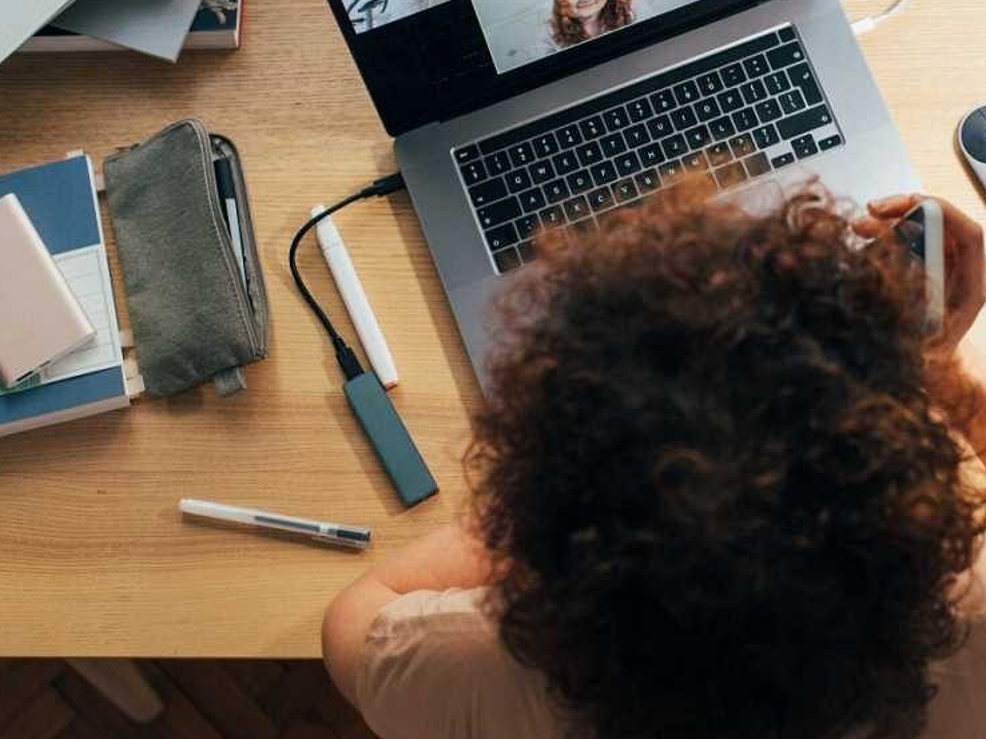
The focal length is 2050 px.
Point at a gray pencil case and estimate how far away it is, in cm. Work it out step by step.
Pixel: (186, 261)
Opposite edges: (165, 127), (218, 390)
Apparent size = sqrt((218 - 165)**2 + (390 - 127)**2) = 268 px
Physical size ~ 20.1 cm
Depth = focal length * physical size / apparent size = 2050 * 20.1 / 268 = 153.8 cm
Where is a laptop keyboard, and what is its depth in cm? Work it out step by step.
Pixel: (645, 140)
Opposite edges: (470, 205), (820, 84)
Apparent size = sqrt((820 - 470)**2 + (205 - 84)**2) = 370 px
Physical size ~ 28.3 cm
Depth = focal length * physical size / apparent size = 2050 * 28.3 / 370 = 156.8 cm
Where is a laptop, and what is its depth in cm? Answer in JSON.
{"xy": [605, 31], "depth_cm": 155.6}
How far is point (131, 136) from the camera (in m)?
1.585
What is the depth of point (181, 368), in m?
1.519
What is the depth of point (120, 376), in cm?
152.1
